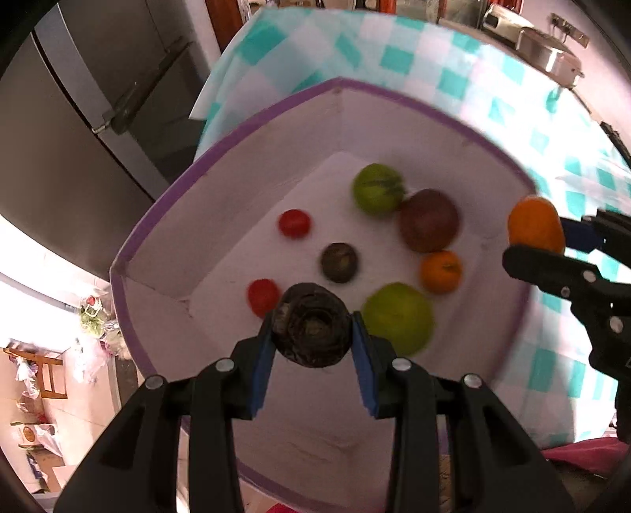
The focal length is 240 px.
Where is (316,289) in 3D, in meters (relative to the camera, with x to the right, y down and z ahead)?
(0.001, 0.013, 0.113)

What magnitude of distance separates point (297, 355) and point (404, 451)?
0.07 meters

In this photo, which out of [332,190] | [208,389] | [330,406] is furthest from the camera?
[332,190]

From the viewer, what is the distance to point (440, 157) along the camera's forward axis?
220 millimetres

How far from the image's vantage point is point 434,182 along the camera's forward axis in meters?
0.25

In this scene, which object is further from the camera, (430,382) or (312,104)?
(312,104)

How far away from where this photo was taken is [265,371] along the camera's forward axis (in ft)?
0.28

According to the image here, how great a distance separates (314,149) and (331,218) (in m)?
0.10

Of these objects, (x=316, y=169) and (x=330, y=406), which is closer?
(x=330, y=406)

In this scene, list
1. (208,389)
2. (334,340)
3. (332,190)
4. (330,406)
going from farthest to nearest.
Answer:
(332,190), (330,406), (334,340), (208,389)

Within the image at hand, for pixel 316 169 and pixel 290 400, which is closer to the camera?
pixel 290 400

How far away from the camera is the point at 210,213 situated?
0.24 meters

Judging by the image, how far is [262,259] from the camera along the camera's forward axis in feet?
0.91

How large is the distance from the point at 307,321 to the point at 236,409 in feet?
0.17

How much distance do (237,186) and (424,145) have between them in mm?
211

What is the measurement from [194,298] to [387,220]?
0.25 meters

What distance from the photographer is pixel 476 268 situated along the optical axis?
240 millimetres

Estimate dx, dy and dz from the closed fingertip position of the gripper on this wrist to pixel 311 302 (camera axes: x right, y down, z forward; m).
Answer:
(-0.001, -0.017, -0.022)

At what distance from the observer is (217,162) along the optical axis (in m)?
0.21

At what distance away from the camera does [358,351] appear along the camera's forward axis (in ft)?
0.31

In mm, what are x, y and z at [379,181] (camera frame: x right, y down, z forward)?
(69, -86, 242)

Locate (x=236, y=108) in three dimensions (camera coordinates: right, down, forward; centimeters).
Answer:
(-9.9, -19.4, 24.8)

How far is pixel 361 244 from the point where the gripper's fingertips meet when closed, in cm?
16.0

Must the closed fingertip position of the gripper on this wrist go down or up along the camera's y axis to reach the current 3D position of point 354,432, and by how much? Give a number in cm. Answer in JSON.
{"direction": "down", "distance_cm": 13.7}

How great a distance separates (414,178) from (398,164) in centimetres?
2.5

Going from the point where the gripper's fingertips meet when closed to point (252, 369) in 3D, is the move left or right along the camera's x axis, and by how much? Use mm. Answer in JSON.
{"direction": "left", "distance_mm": 21}

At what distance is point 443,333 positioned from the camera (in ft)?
0.73
